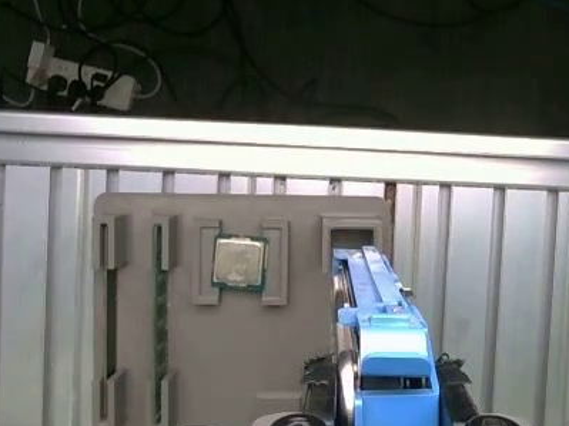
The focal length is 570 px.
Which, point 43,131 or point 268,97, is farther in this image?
point 268,97

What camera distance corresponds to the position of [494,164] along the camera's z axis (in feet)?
1.288

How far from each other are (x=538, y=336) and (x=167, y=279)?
27.0cm

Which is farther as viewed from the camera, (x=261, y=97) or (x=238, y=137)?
(x=261, y=97)

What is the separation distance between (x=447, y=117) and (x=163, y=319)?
944 mm

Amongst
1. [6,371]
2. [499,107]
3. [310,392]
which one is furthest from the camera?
[499,107]

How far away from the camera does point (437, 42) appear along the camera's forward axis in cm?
117.0

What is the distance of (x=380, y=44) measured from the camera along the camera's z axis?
1.178 meters

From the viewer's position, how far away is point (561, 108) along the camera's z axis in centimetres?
117.3

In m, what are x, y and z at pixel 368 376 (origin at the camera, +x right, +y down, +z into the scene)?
(0.021, 0.040, 0.140)

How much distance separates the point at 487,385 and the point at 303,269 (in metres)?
0.161

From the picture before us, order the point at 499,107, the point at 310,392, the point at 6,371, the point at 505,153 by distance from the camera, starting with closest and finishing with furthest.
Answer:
1. the point at 310,392
2. the point at 505,153
3. the point at 6,371
4. the point at 499,107

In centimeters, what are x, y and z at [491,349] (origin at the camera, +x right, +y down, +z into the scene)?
(15.2, 10.0, 40.5)

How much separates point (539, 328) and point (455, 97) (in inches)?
34.32

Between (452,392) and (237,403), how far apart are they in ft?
0.999

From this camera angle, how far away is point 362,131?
397 millimetres

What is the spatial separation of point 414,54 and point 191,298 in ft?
3.075

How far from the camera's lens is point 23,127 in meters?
0.414

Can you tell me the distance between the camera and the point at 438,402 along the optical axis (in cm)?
13.4

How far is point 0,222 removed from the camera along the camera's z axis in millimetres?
424

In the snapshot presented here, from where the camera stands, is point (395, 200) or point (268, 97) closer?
point (395, 200)

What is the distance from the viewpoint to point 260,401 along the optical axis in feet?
1.352

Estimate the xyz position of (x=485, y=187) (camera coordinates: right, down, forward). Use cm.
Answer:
(14.6, -1.8, 39.6)
